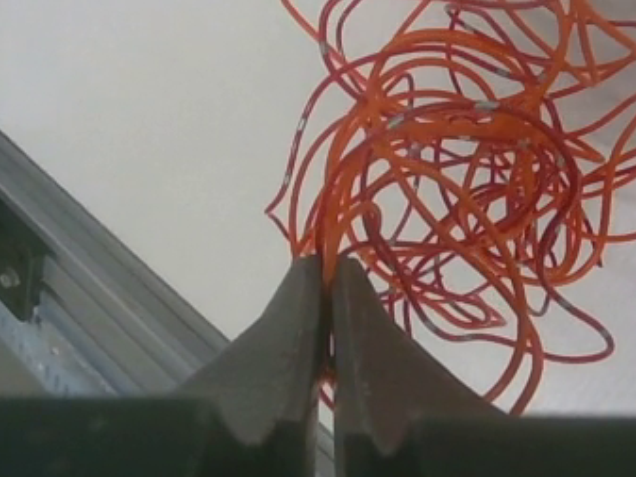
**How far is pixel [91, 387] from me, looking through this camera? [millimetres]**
roughly 486 millimetres

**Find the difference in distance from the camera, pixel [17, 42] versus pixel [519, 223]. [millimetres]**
roughly 236 millimetres

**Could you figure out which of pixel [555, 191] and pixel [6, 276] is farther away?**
pixel [6, 276]

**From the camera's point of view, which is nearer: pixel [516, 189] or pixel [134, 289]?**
pixel [516, 189]

